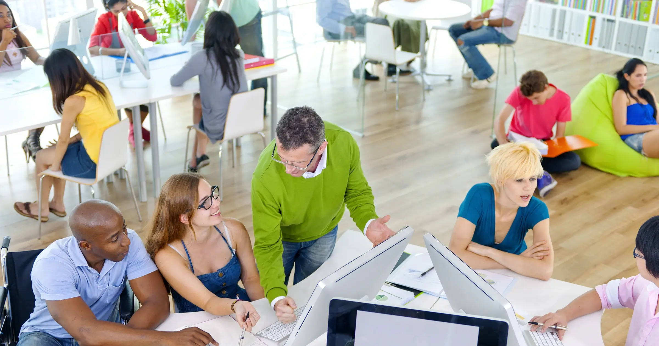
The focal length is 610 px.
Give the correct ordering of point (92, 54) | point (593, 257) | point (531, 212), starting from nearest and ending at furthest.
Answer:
point (531, 212) < point (593, 257) < point (92, 54)

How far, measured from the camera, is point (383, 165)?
17.2 ft

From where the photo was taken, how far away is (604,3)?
567 centimetres

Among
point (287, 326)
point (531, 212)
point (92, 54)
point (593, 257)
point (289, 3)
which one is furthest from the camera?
point (289, 3)

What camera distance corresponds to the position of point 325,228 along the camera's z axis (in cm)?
278

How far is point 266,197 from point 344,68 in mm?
3700

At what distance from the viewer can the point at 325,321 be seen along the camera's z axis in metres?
1.89

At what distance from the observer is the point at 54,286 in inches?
85.8

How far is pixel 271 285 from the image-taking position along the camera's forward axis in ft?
7.55

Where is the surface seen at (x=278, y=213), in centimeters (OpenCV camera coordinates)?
(-21, 16, 244)

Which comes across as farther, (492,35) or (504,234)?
(492,35)

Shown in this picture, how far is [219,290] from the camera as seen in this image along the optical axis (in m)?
2.59

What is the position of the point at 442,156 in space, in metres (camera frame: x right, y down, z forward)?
(1.01, -0.15, 5.43)

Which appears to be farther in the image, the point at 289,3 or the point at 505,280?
the point at 289,3

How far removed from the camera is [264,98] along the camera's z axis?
5.78 m

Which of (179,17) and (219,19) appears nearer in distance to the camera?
(219,19)

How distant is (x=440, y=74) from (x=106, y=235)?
577 cm

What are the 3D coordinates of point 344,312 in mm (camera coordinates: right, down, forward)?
(42, 403, 1760)

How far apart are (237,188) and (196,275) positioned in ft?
7.57

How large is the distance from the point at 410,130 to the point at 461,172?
99 cm

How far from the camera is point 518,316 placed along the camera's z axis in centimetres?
233

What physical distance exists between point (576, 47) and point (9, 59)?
4863 mm

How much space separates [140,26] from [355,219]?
3970mm
